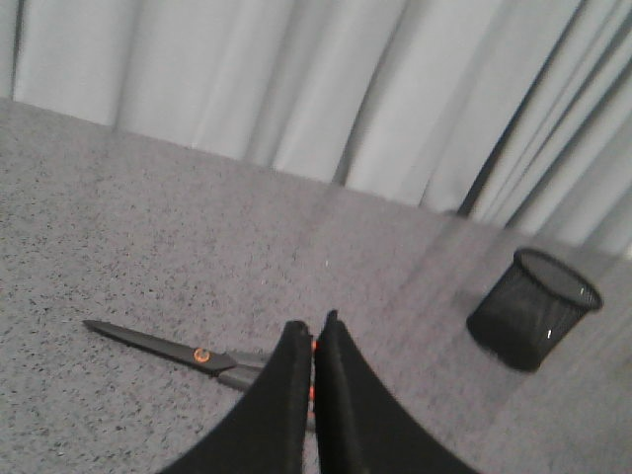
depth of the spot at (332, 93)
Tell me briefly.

0.605 m.

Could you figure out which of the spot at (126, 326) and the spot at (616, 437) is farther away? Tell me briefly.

The spot at (616, 437) is more distant.

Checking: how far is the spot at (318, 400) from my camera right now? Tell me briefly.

It's 0.105 m away.

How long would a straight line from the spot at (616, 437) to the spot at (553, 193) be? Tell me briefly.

0.460 m or so.

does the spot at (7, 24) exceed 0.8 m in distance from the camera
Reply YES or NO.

NO

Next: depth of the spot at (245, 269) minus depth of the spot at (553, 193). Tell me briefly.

Around -0.380 m, I think.

